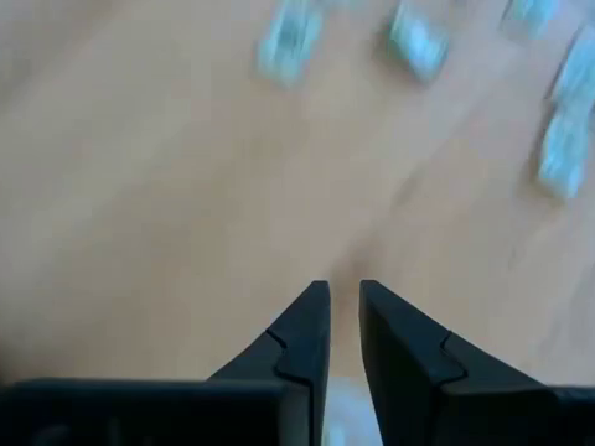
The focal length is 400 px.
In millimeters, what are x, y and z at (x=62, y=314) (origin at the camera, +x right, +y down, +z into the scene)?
(-147, 57, 246)

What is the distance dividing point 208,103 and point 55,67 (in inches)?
4.23

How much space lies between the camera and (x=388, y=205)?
0.284 meters

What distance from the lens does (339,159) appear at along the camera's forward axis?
11.25 inches

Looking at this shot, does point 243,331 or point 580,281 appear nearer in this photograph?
point 243,331

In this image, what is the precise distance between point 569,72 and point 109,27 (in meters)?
0.354

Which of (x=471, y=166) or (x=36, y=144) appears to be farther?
(x=471, y=166)

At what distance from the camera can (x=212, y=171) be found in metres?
0.273

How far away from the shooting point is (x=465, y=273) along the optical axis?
0.928ft

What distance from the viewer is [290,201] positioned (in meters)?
0.276

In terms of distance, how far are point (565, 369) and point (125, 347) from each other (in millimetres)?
299

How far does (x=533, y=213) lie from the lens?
0.975ft

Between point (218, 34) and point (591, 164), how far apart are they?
300 millimetres

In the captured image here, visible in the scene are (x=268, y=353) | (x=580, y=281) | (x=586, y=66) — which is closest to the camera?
(x=268, y=353)

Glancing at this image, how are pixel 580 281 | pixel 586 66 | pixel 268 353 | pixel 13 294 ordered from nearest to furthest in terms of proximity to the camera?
1. pixel 268 353
2. pixel 13 294
3. pixel 580 281
4. pixel 586 66

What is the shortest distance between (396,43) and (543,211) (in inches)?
6.56

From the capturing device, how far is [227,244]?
0.266 meters

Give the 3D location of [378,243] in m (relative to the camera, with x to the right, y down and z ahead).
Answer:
(0.056, 0.014, 0.279)

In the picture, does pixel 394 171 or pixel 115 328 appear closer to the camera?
pixel 115 328

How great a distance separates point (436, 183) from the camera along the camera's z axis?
0.292m

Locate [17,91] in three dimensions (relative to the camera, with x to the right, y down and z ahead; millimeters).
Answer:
(-189, -89, 267)

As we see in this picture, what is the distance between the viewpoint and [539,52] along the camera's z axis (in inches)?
12.67
